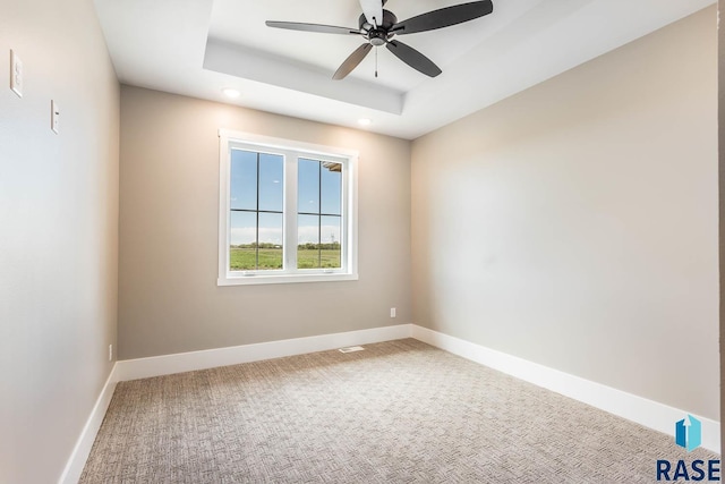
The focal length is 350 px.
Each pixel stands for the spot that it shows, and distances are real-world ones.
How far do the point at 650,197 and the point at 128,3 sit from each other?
11.5 feet

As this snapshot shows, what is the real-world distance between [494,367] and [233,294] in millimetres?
2633

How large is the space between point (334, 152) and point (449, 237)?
1631 mm

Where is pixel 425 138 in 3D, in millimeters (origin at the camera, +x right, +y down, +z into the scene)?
(779, -1277, 4371)

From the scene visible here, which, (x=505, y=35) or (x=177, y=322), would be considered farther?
(x=177, y=322)

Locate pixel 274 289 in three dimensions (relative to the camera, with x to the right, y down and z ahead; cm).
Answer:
(-92, 50, 372)

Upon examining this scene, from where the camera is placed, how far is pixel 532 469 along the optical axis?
1858 mm

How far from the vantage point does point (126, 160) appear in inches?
120

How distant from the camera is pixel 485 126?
11.7 ft

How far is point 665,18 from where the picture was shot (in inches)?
86.0

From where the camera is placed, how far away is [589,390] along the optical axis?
2627 mm

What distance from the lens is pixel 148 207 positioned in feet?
10.3

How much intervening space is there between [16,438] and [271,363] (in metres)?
2.50

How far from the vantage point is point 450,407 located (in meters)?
2.58

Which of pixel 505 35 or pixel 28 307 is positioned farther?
pixel 505 35

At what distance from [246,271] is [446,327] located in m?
2.28

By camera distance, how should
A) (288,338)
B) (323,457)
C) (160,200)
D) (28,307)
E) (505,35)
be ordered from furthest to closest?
(288,338) → (160,200) → (505,35) → (323,457) → (28,307)

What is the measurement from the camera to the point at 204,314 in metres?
3.36

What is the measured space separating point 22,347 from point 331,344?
3.05 meters

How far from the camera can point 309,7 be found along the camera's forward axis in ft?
8.11

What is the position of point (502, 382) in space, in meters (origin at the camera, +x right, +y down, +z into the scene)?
(1.21, 1.21, 3.05)

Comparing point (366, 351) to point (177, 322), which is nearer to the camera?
point (177, 322)

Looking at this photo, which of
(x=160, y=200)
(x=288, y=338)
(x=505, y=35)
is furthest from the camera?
(x=288, y=338)
